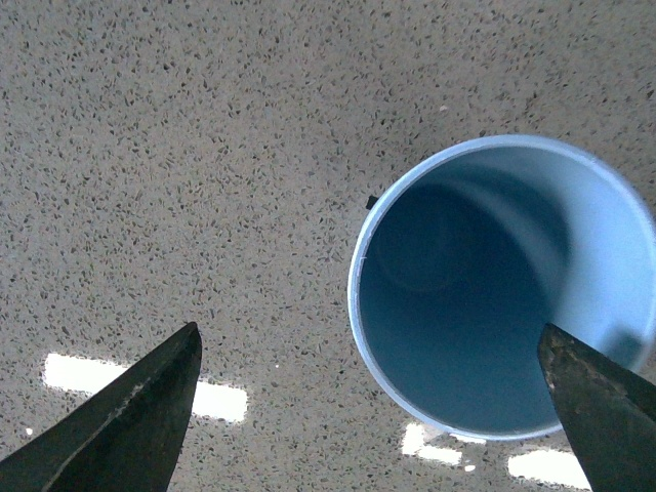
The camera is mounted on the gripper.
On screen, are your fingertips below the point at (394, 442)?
No.
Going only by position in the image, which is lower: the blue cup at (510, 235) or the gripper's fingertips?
In the image, the gripper's fingertips appear lower than the blue cup at (510, 235).
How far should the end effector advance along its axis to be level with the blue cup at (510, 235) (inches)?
That'd be 2.9in.
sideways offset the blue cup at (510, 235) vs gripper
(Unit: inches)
Roughly 2.7in to the right.
